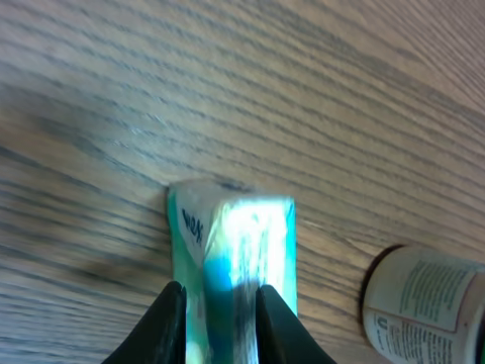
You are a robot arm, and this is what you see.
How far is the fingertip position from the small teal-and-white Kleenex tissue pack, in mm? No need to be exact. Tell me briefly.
Looks like 25 mm.
